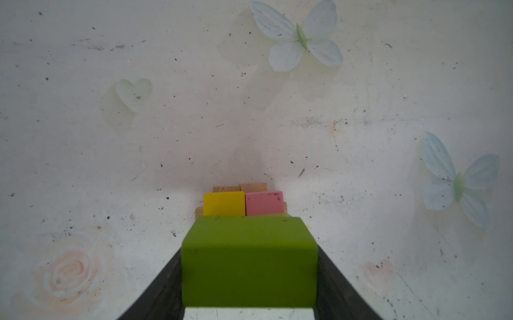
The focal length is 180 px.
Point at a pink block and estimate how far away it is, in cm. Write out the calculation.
Pixel: (265, 203)
Edge pixels: (245, 204), (284, 201)
Size in the image = sqrt((284 - 245)**2 + (204 - 201)**2) = 39 px
Actual size ~ 2.8 cm
Distance = focal length * actual size / size in the image = 180 * 2.8 / 39 = 12.9 cm
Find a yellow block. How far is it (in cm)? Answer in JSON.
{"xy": [225, 203], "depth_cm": 12.8}
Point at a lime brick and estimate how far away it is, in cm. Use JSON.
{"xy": [249, 266], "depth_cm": 8.0}
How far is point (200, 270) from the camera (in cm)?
8.0
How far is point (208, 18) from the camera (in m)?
0.195
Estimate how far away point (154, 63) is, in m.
0.182
